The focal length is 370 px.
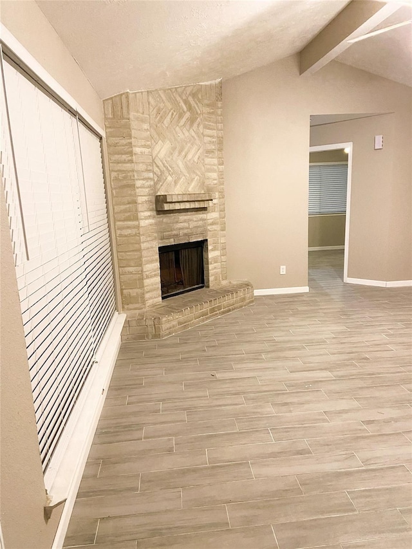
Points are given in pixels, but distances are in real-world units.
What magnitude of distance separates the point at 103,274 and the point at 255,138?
2.94 meters

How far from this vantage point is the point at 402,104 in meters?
5.04

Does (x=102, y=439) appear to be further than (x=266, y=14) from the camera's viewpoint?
No

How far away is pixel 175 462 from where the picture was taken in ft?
6.75

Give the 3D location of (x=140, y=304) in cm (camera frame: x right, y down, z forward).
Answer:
(-73, 33, 409)

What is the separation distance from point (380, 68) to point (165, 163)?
3.05 metres

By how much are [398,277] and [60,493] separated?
17.4 ft

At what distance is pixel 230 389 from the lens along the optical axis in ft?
9.23

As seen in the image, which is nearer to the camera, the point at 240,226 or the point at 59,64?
the point at 59,64

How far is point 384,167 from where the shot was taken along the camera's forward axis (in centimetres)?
523

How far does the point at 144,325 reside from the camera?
383 centimetres

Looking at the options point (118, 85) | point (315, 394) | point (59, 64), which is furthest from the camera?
point (118, 85)

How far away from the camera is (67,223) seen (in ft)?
7.19

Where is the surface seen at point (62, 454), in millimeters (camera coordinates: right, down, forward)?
(-703, 878, 1814)

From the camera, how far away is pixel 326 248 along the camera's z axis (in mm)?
8922

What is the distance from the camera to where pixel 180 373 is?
3.08 m

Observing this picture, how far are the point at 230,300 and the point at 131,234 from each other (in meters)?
1.50

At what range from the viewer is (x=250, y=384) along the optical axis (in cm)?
287

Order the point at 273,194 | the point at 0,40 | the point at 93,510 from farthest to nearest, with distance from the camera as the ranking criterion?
the point at 273,194, the point at 93,510, the point at 0,40

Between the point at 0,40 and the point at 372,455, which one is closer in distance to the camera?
the point at 0,40

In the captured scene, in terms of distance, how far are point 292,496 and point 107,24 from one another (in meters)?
2.83

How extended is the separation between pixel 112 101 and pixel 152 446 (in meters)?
3.14

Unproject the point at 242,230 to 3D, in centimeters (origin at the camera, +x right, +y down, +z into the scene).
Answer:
(51, -61, 518)
